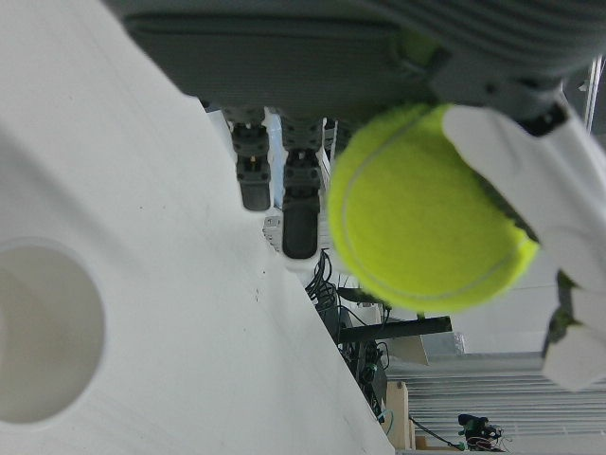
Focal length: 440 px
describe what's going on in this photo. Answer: a robot hand with dark and white fingers is holding a yellow-green tennis ball over a white table. a white cup-like object sits at the left edge, partly out of view. in the background there are tangled black cables and other equipment beyond the table.
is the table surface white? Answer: yes, the table surface is white.
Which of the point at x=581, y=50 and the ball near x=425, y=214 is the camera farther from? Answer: The ball near x=425, y=214.
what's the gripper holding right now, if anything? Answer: it's holding a yellow-green tennis ball.
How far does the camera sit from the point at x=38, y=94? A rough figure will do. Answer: About 339 mm.
